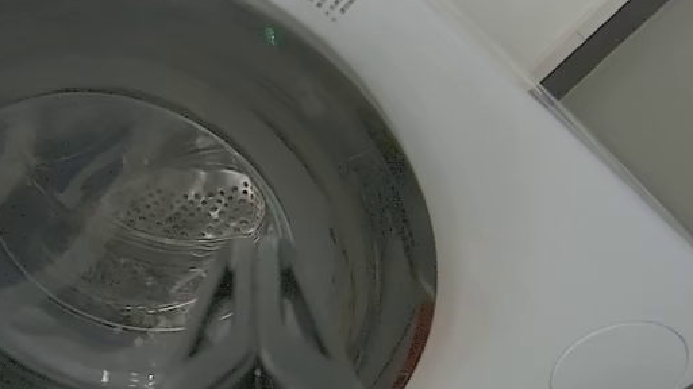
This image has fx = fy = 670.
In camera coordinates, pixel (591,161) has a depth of 51 cm.
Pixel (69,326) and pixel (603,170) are 47 cm apart.
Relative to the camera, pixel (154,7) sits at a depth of 39 cm.
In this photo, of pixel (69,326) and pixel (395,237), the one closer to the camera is pixel (395,237).
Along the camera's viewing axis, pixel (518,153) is 50 cm out.
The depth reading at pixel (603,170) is 51 cm.
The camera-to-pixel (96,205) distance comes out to 53 cm.
